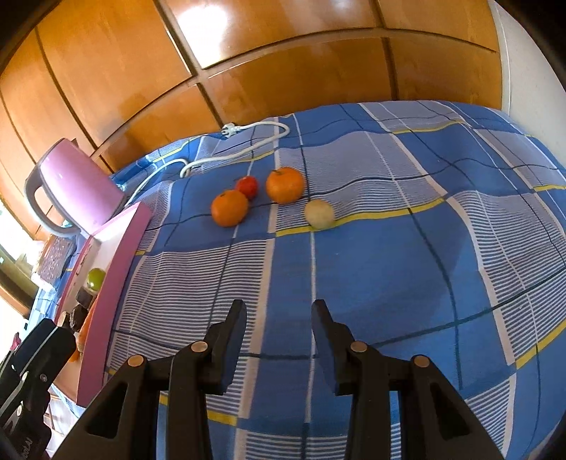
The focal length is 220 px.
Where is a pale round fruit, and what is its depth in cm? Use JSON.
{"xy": [319, 214], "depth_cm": 17.5}
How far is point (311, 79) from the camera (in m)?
0.334
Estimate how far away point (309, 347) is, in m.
0.124
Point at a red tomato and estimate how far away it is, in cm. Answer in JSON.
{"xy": [247, 187], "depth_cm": 23.5}
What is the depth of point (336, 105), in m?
0.342
